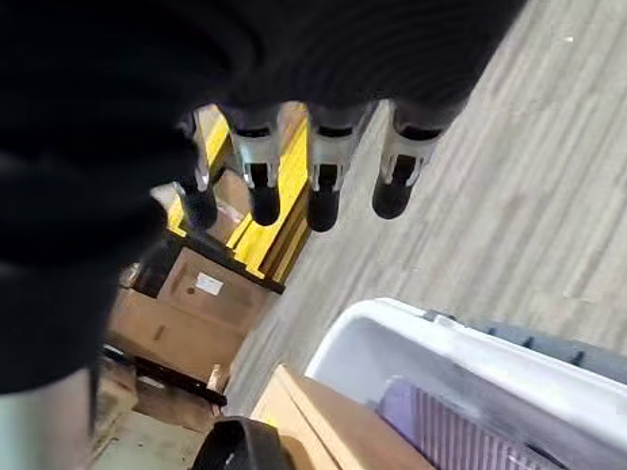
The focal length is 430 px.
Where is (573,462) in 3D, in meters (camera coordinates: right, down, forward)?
(0.120, 0.106, 0.200)

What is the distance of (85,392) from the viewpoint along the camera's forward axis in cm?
7.4

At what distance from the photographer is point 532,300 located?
2.707 feet

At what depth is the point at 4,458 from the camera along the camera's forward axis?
6.8cm

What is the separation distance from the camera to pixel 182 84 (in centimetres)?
6.0

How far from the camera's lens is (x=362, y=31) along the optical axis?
0.08 m

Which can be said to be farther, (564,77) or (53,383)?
(564,77)

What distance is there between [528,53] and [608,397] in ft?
3.94

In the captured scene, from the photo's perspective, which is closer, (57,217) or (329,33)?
(57,217)

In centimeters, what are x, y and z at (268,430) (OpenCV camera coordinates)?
(-2.6, 11.6, 24.1)

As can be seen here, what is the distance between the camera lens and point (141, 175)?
0.06 m

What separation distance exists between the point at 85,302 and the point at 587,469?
227mm

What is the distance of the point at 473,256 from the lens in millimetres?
986

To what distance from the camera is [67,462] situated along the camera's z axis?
2.99 inches

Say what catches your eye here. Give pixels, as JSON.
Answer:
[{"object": "box wall", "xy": [493, 358]}]

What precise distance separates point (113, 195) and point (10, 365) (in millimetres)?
33

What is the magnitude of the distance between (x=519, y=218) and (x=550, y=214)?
0.06m

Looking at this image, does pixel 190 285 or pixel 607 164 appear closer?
pixel 607 164
